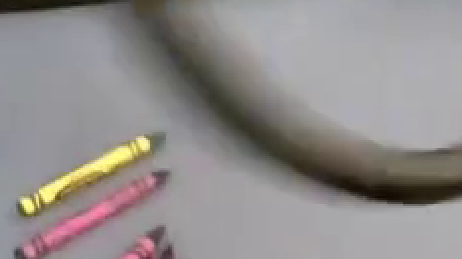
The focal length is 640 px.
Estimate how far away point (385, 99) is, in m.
0.378
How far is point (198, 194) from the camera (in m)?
0.327
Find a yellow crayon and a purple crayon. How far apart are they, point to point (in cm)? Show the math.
Yellow crayon: pixel (131, 151), depth ≈ 33.8 cm
Purple crayon: pixel (145, 186), depth ≈ 32.4 cm
Offset in the image plane ≈ 2.0 cm
Depth offset = 33.8 - 32.4 = 1.4 cm
Distance = sqrt(offset in the image plane^2 + depth offset^2) = sqrt(2.0^2 + 1.4^2) = 2.4 cm
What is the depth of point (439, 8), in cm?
44.0
